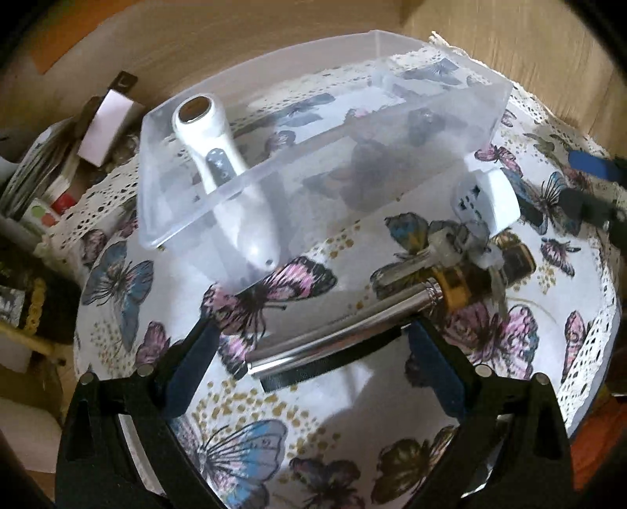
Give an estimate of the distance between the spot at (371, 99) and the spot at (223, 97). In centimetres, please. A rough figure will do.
about 15 cm
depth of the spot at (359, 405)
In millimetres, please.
about 99 mm
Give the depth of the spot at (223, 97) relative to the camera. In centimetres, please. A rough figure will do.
about 18 cm
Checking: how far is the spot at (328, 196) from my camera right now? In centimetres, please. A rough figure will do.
about 11 cm
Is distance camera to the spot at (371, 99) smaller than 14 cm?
no
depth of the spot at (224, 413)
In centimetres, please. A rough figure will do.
about 10 cm
